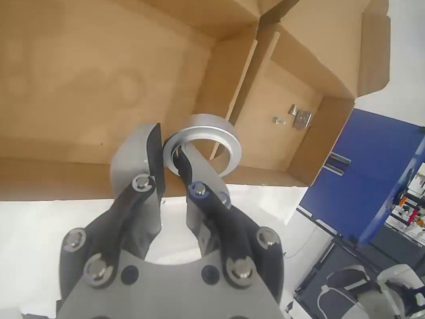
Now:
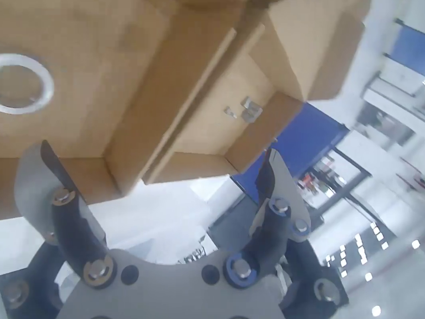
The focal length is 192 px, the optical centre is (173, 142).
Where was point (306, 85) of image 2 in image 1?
[350, 82]
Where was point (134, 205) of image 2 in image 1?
hidden
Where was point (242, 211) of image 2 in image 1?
[335, 265]
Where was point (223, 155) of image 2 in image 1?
[286, 170]
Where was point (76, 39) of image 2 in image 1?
[152, 75]
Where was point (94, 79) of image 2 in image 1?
[163, 101]
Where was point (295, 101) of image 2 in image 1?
[346, 101]
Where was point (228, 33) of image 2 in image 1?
[251, 46]
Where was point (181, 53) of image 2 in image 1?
[222, 70]
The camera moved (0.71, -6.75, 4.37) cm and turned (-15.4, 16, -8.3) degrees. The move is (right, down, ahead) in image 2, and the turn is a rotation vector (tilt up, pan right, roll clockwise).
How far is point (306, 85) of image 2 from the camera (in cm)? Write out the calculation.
In image 1: (350, 82)
Lens distortion: too large to triangulate
Depth by eye ≈ 34.2 cm
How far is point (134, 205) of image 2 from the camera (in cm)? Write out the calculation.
In image 1: hidden, so can't triangulate
Depth by eye ≈ 40.4 cm
